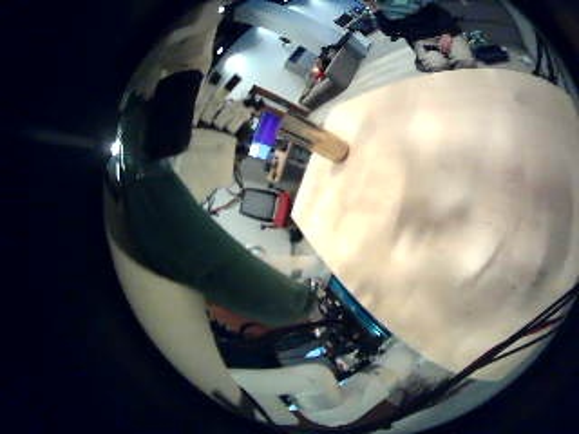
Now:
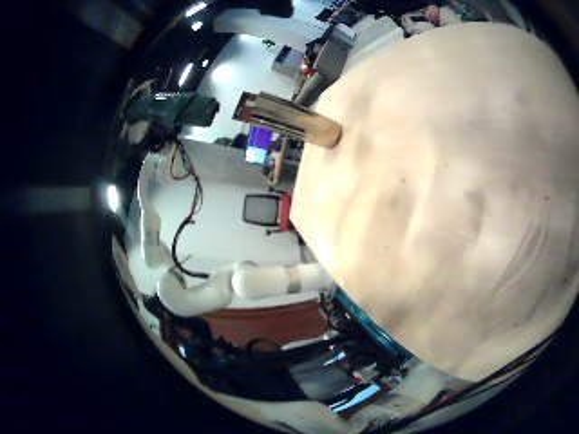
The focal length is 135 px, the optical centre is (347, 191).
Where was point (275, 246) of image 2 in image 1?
[270, 241]
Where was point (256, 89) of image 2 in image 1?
[266, 84]
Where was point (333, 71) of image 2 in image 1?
[344, 79]
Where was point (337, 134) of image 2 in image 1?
[344, 152]
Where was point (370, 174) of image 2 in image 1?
[368, 190]
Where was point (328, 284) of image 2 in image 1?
[323, 275]
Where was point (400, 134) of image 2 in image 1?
[394, 164]
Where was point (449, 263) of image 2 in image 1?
[416, 259]
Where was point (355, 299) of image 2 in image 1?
[346, 285]
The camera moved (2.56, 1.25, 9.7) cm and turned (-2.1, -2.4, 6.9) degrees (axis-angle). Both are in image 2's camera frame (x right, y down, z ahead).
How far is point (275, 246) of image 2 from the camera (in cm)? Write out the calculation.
Match in image 1: (270, 241)
Lens distortion: too large to triangulate
Depth by eye: about 189.0 cm
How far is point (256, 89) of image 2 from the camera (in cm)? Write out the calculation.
Match in image 1: (266, 84)
Lens distortion: too large to triangulate
Depth by eye: about 267.4 cm
